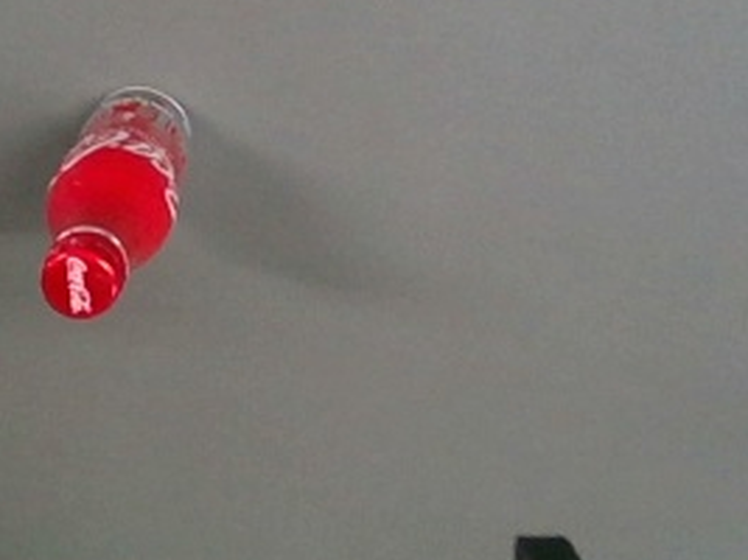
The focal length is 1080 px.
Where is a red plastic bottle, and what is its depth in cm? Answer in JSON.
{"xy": [110, 203], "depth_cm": 41.0}
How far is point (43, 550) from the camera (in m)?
0.63
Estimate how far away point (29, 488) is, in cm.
61.3
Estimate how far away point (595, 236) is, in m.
0.56
